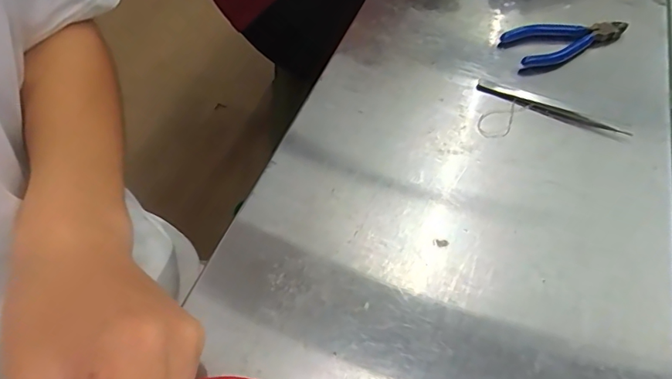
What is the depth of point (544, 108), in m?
0.414
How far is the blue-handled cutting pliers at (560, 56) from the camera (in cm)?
46.8
